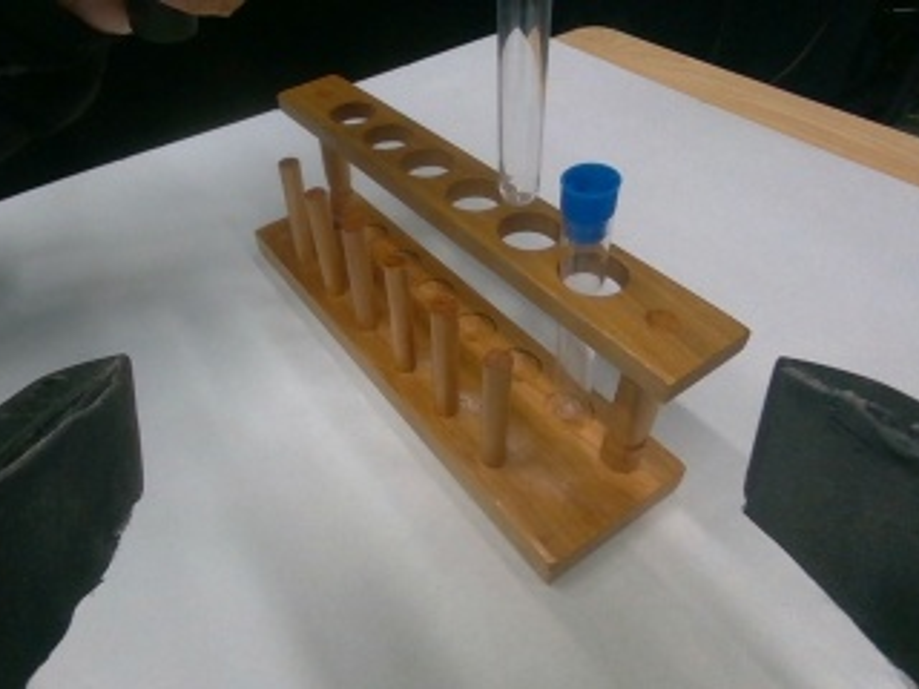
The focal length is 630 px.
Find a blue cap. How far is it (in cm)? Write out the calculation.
Location: (587, 179)
Opposite edges: (590, 165), (590, 242)
Size in the image = 242 - 165 = 77 px
Actual size ≈ 2.2 cm
Distance = focal length * actual size / size in the image = 630 * 2.2 / 77 = 18.0 cm
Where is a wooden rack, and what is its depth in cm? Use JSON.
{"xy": [564, 472], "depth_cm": 23.2}
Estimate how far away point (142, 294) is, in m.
0.35
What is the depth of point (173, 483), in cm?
26.0
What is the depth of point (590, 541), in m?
0.21
